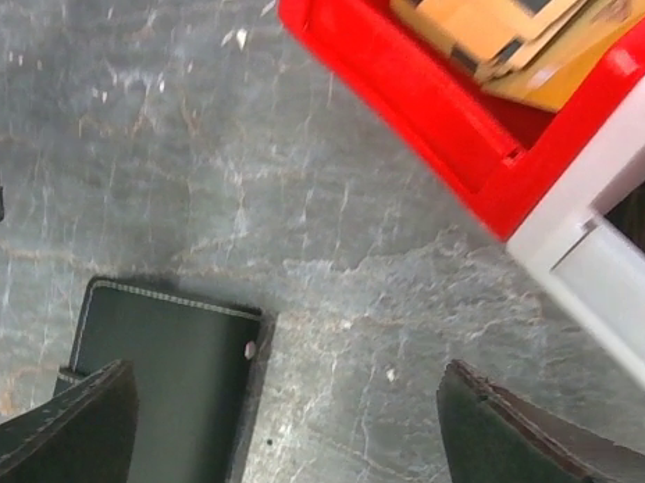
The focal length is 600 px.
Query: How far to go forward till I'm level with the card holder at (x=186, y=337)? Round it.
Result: 0.05 metres
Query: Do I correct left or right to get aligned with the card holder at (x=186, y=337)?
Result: left
